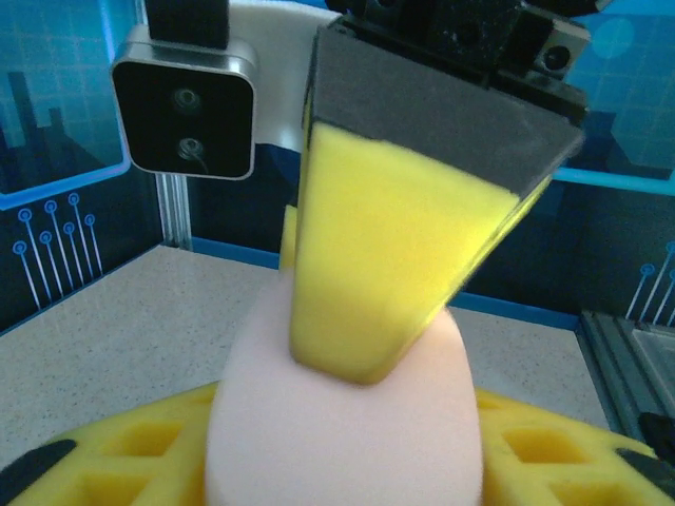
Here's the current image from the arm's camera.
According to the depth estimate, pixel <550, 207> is 0.59 m from the camera.
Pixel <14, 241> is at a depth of 0.52 m.
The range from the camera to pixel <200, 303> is 0.59 m.
